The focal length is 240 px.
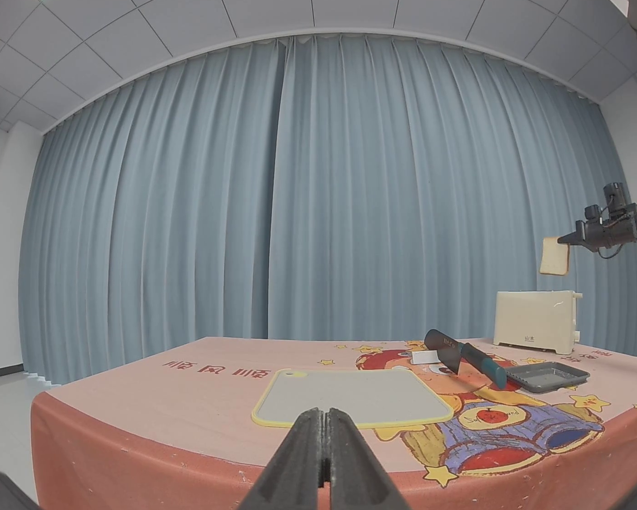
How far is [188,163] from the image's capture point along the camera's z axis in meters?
1.43

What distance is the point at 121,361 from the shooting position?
1226 millimetres

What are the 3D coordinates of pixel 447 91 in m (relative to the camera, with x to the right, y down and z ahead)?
(0.885, -1.167, 1.396)

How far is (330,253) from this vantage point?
1.29m

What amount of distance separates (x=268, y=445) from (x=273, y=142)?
150.9 cm

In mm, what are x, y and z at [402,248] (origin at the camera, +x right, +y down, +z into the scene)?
(442, -43, 1234)

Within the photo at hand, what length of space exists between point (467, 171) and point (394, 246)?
2.261ft

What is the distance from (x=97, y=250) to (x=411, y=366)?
2.08 m

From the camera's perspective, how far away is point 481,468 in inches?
5.14

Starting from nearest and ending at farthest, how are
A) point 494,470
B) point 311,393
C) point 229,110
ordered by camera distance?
point 494,470
point 311,393
point 229,110

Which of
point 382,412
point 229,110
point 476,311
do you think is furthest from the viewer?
point 229,110

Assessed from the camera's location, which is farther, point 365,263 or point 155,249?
point 155,249

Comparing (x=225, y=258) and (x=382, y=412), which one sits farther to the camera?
(x=225, y=258)

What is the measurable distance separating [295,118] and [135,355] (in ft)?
6.06

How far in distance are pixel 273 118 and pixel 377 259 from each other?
109.0 cm

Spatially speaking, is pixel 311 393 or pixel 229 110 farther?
pixel 229 110

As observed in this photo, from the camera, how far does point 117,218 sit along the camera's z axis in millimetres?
1402

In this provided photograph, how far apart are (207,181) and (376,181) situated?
100.2cm

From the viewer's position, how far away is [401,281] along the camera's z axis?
1.20 metres

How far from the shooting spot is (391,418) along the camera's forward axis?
234 millimetres

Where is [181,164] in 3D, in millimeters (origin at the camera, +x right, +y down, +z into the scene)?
(-889, -622, 1412)

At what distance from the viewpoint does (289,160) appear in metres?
1.36

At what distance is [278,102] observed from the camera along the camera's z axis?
1463 mm
